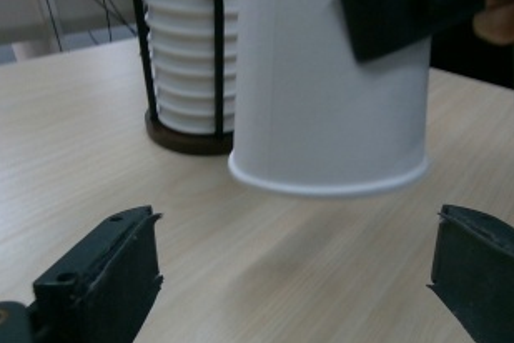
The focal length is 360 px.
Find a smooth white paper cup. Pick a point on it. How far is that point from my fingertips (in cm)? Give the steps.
Where the fingertips would meet: pixel (298, 222), depth ≈ 11.4 cm
Smooth white paper cup: pixel (333, 110), depth ≈ 12.1 cm
Forward = object depth − fingertip depth = 12.1 − 11.4 = 0.7 cm
Right of the fingertips ≈ 1.2 cm
Down from the fingertips ≈ -3.7 cm
Straight-line distance = √(forward² + right² + down²) = √(0.7² + 1.2² + (-3.7)²) = 4.0 cm
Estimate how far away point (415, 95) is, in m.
0.13
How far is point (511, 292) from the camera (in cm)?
7.1
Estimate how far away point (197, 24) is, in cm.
23.6
